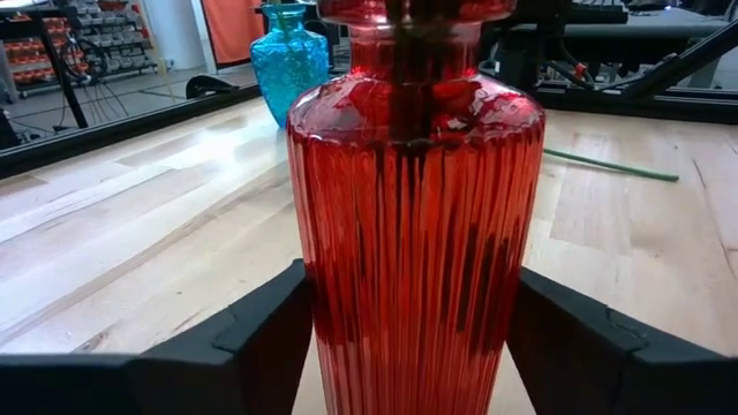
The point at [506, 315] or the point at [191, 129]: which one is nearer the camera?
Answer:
The point at [506, 315].
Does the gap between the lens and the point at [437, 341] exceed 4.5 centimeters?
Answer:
Yes.
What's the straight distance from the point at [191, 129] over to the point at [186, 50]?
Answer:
585.9 centimeters.
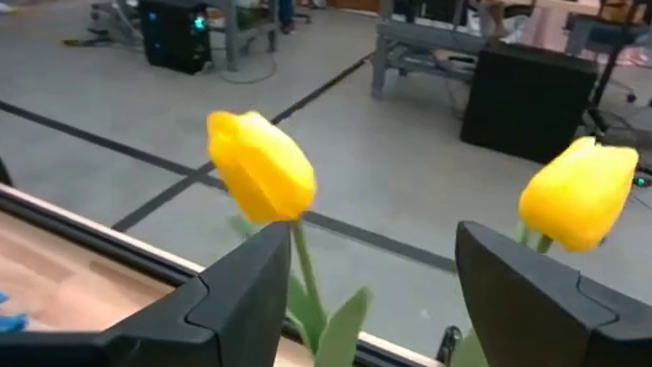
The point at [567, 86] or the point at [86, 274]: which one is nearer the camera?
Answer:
The point at [86, 274].
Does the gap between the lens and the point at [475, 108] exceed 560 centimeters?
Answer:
No.
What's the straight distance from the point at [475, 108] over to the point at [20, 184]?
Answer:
235.6 centimeters.
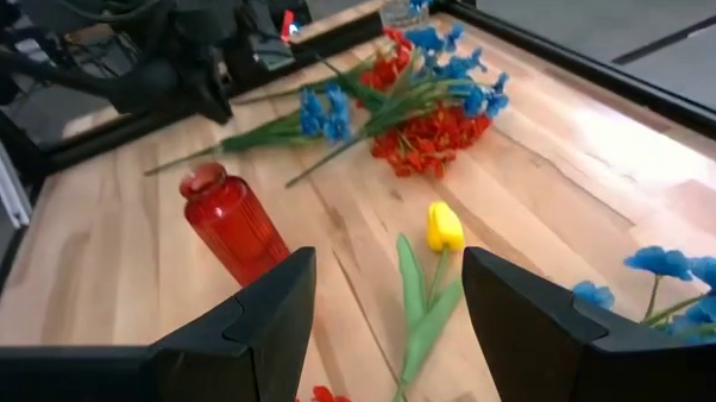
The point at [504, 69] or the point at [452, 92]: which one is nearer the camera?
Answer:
The point at [452, 92].
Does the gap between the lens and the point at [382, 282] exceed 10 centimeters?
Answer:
Yes.
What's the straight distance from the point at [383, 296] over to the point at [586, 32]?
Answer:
237.6 centimeters.
